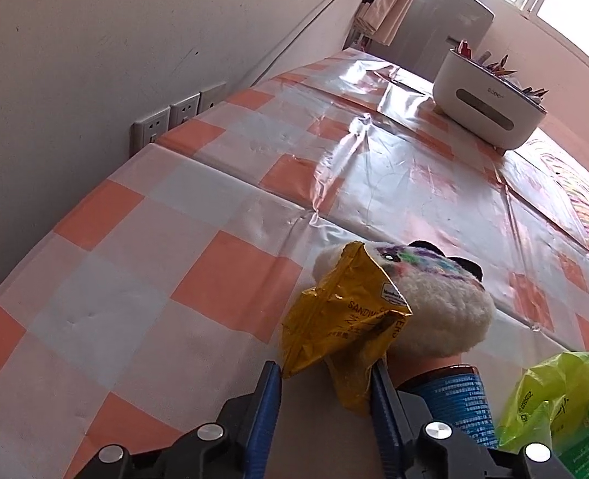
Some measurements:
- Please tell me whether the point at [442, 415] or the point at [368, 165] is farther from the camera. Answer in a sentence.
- As for the point at [442, 415] and the point at [368, 165], the farther away is the point at [368, 165].
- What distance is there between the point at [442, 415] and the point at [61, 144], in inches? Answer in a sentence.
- The straight-line distance between the point at [442, 415] and the point at [61, 144] is 18.1 inches.
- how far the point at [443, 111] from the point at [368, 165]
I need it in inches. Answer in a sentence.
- The vector from the point at [443, 111] to the point at [368, 165] has a length of 12.9 inches.
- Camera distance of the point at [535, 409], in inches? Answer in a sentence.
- The distance between the camera and the point at [535, 409] comes out to 4.9 inches.
